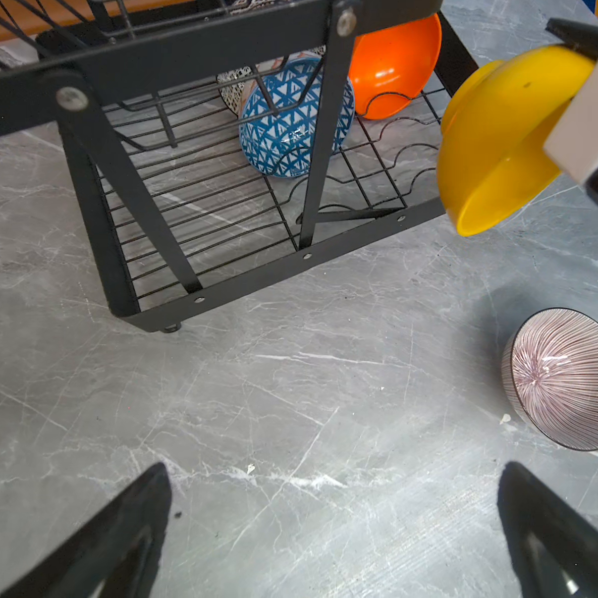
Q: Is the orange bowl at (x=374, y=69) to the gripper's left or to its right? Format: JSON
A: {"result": "right"}
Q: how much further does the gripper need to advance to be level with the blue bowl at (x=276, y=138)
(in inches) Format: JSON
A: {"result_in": 13.1}
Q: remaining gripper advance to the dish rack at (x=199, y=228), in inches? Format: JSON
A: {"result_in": 10.9}
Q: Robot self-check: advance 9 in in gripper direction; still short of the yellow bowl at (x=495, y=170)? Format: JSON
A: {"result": false}
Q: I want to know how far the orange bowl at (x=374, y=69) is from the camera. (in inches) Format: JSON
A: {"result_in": 15.2}
